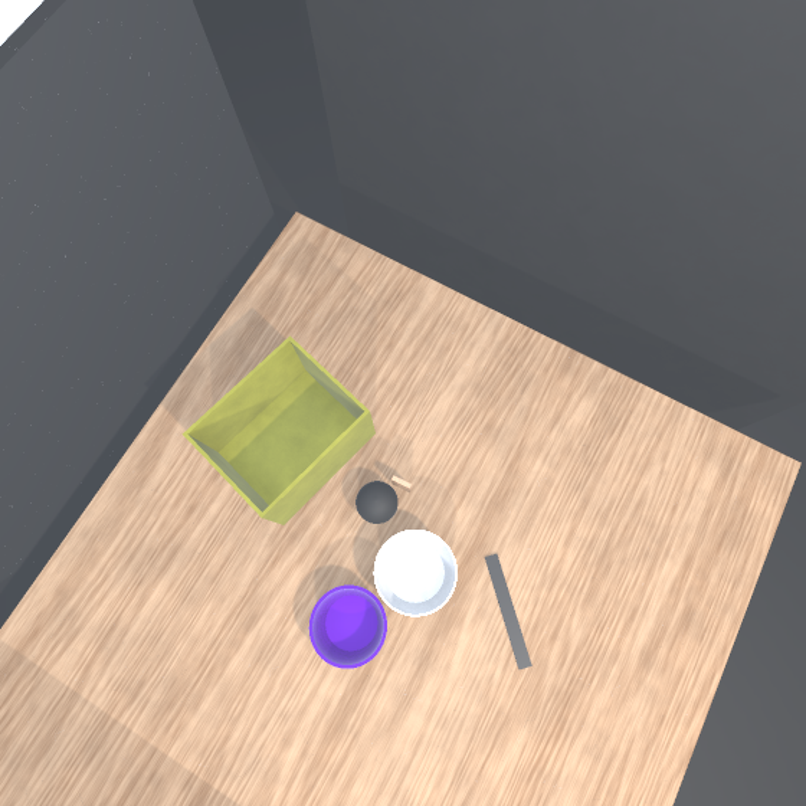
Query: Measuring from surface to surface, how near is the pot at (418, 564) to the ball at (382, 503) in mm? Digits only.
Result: 29
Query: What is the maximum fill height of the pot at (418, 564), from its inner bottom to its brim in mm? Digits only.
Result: 54
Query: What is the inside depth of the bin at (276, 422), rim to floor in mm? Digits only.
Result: 136
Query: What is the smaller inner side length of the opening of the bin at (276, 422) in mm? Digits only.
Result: 160
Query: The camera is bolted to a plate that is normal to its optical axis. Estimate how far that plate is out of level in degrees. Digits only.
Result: 16
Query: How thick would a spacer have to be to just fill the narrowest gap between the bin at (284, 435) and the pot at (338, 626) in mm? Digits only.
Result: 129
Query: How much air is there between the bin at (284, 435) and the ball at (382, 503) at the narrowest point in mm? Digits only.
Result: 53
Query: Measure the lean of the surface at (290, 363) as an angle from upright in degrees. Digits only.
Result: 0
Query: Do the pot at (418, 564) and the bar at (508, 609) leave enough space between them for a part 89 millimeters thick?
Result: no
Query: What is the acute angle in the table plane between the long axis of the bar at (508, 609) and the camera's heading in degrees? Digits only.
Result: 13
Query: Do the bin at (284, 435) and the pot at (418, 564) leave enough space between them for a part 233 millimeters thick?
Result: no
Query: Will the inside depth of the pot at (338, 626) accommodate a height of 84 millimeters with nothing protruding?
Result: no
